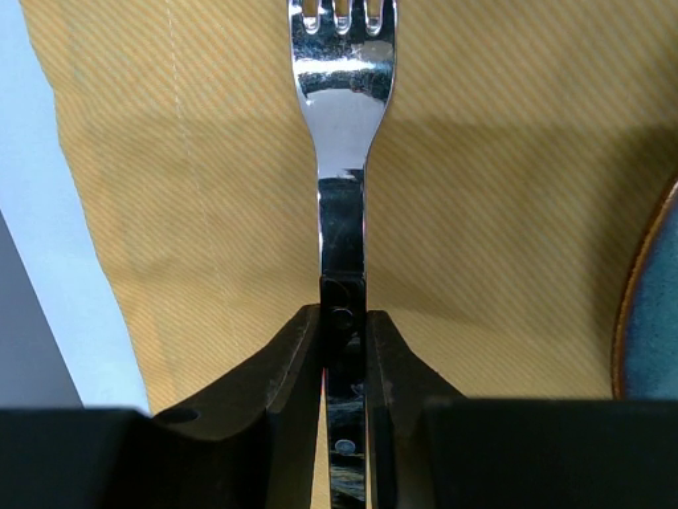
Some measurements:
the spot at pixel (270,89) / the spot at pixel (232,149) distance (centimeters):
2
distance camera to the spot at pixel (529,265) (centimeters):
14
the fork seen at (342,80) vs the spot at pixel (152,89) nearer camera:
fork seen at (342,80)
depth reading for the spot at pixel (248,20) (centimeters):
13
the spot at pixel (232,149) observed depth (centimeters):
14
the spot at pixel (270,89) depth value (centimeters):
13
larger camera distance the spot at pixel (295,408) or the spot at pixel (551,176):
spot at pixel (551,176)
